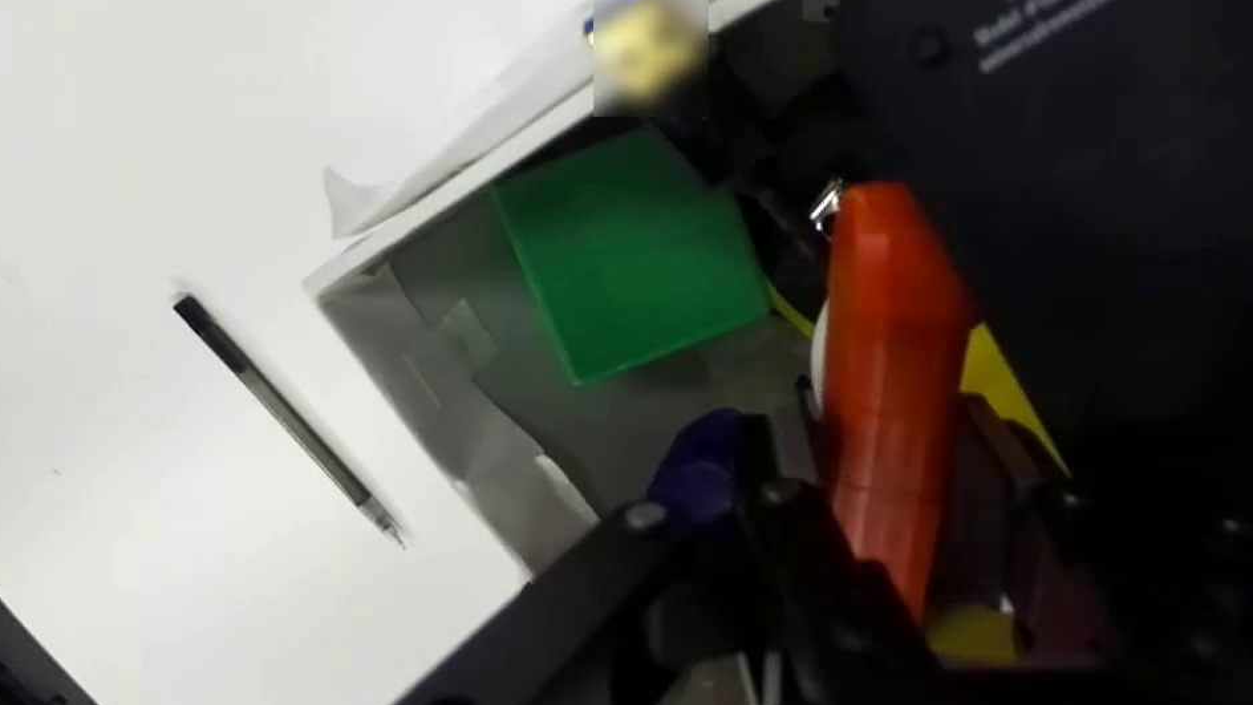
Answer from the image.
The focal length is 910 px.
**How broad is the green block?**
1.8 inches

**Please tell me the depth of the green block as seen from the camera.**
7.5 inches

